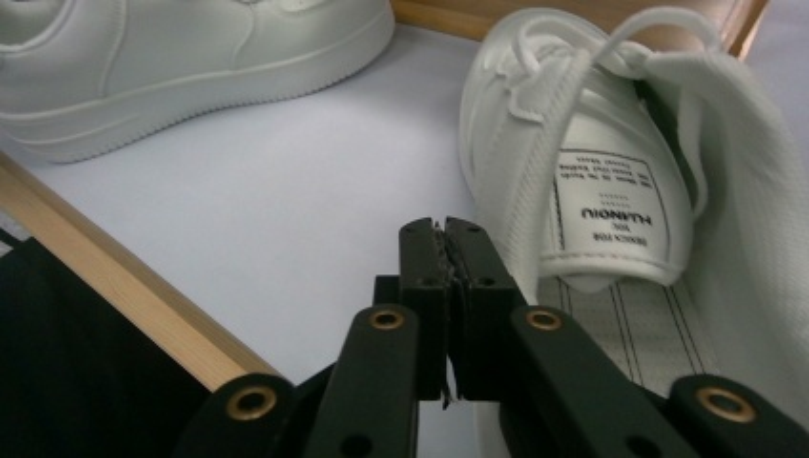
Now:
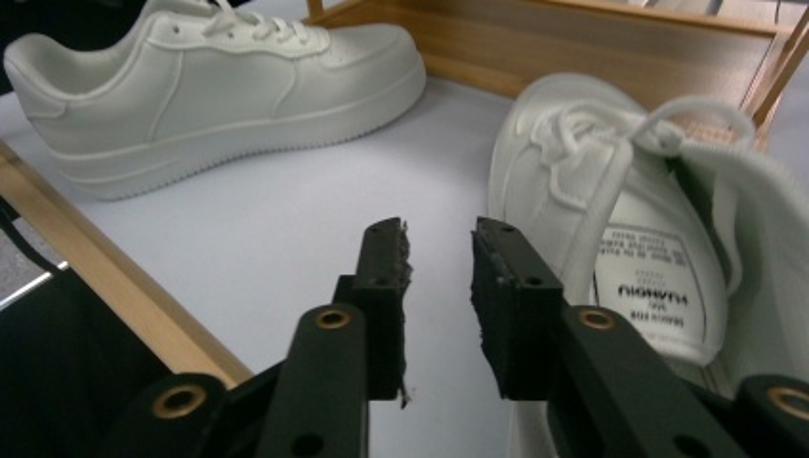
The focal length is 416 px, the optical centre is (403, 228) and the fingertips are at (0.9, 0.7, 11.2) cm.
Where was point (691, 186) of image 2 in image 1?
[659, 111]
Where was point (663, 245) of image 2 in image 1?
[628, 168]
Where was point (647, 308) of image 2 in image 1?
[610, 229]
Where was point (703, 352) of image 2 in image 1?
[666, 271]
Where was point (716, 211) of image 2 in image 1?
[681, 129]
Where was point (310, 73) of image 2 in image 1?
[268, 18]
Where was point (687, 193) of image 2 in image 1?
[655, 119]
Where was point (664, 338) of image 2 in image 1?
[628, 258]
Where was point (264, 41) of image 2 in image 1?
out of view
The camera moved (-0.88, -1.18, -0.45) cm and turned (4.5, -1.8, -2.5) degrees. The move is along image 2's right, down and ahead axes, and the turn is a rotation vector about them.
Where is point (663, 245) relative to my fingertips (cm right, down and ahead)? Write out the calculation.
Match in image 1: (628, 168)
Lens distortion: small
Corrected for the turn = (628, 168) rotated by (-4.5, 1.8, 2.5) degrees = (645, 210)
Parallax in y = 210 - 245 = -35 px
Pixels from centre = 210 - 228 = -18 px
Depth = (focal length * move down - pixels from centre * move ahead) / parallax = (416 * (-1.18) - (-18) * (-0.45)) / (-35) = (-490.88 - 8.1) / (-35) = -498.98 / (-35) = 14.3 cm
Right of the camera = (x - centre x) * depth / focal length = (663 - 403) * 14.3 / 416 = 8.9 cm
Down from the camera = (y - centre y) * depth / focal length = (245 - 228) * 14.3 / 416 = 0.6 cm
From the fingertips = (right, down, depth) - fingertips = (8.9, 0.6, 14.3) - (0.9, 0.7, 11.2) = (8.0, -0.1, 3.1) cm
Between the fingers? no
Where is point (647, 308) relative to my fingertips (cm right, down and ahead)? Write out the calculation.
Match in image 1: (610, 229)
Lens distortion: small
Corrected for the turn = (610, 229) rotated by (-4.5, 1.8, 2.5) degrees = (627, 272)
Parallax in y = 272 - 308 = -36 px
Pixels from centre = 272 - 228 = 44 px
Depth = (focal length * move down - pixels from centre * move ahead) / parallax = (416 * (-1.18) - 44 * (-0.45)) / (-36) = (-490.88 - (-19.8)) / (-36) = -471.08 / (-36) = 13.1 cm
Right of the camera = (x - centre x) * depth / focal length = (647 - 403) * 13.1 / 416 = 7.7 cm
Down from the camera = (y - centre y) * depth / focal length = (308 - 228) * 13.1 / 416 = 2.5 cm
From the fingertips = (right, down, depth) - fingertips = (7.7, 2.5, 13.1) - (0.9, 0.7, 11.2) = (6.8, 1.8, 1.9) cm
Between the fingers? no
